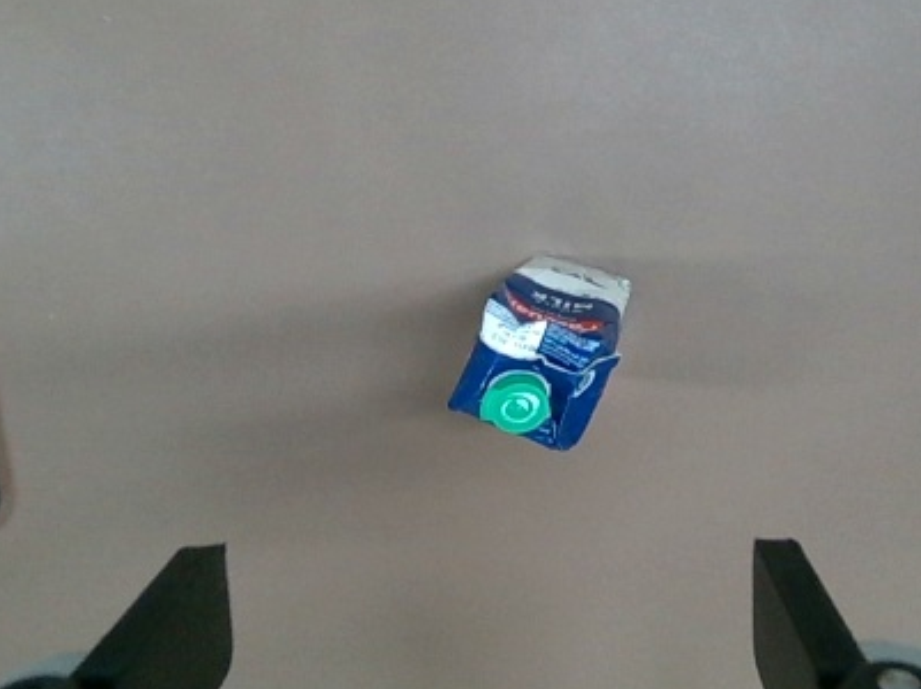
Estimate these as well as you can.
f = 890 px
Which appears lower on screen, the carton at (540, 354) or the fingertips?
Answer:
The fingertips are lower in the photo.
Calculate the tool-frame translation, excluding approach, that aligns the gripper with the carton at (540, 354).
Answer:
You'd move 0.009 meters to the right and 0.033 meters down.
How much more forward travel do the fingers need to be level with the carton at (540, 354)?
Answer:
0.279 meters from the fingertips.
